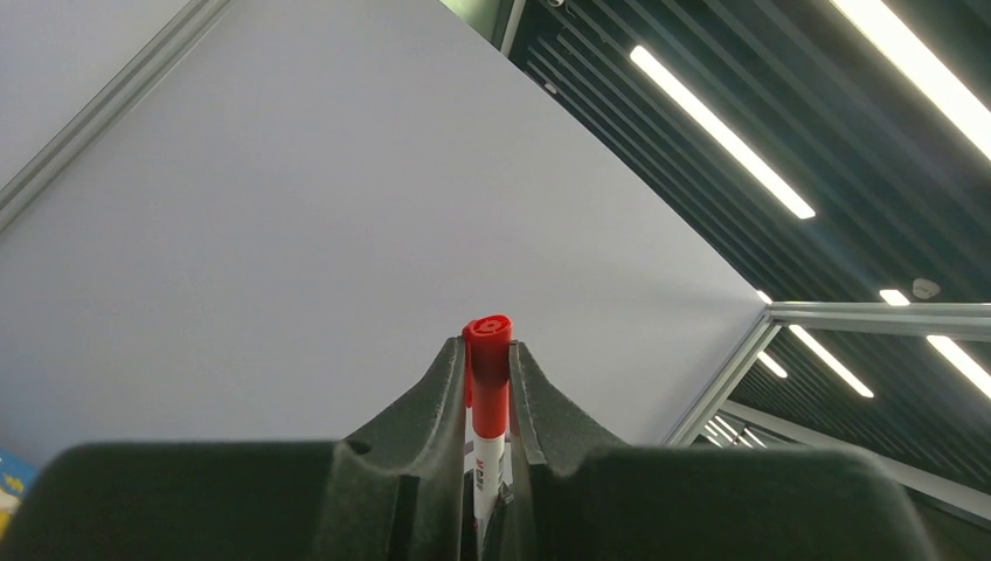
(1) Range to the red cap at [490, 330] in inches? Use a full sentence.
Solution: The scene depth at the red cap at [490, 330] is 5.8 in.
